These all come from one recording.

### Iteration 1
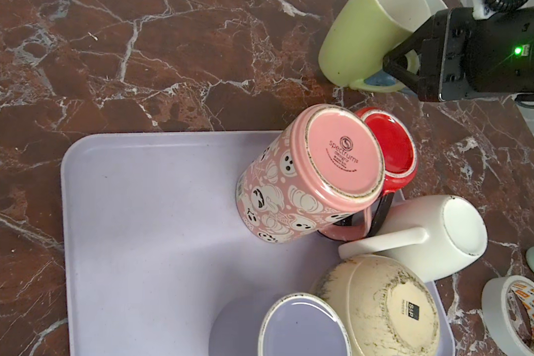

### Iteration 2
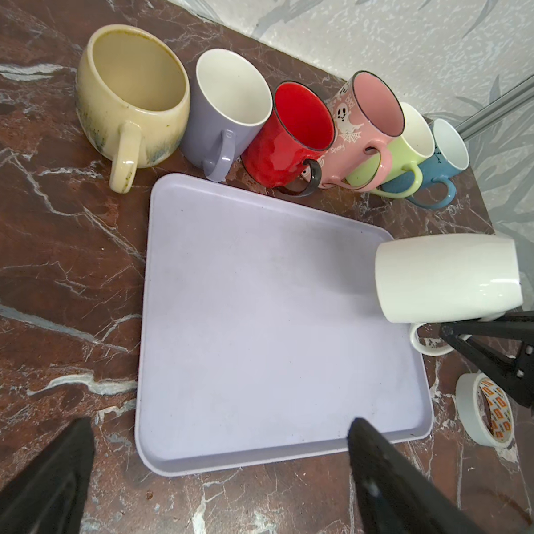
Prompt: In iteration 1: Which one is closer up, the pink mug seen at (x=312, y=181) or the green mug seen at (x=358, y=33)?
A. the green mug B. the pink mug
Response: B

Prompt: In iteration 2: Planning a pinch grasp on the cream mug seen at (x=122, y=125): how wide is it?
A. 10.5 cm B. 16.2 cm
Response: A

